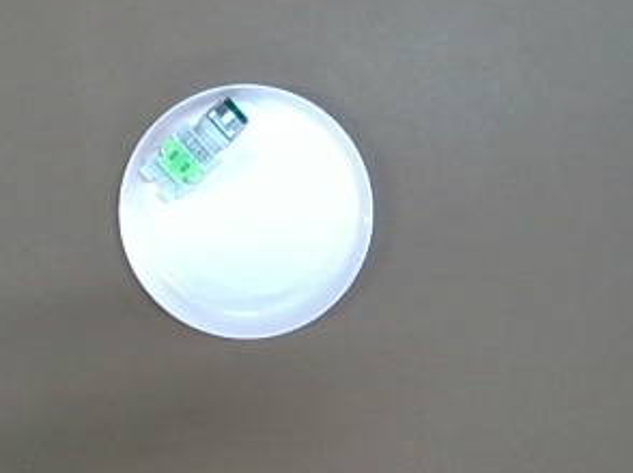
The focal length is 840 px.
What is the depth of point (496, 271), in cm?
62.1
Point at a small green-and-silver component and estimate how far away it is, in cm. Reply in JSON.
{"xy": [188, 151], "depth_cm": 58.9}
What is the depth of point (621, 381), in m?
0.63
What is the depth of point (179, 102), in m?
0.61
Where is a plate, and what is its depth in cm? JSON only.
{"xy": [250, 256], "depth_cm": 62.2}
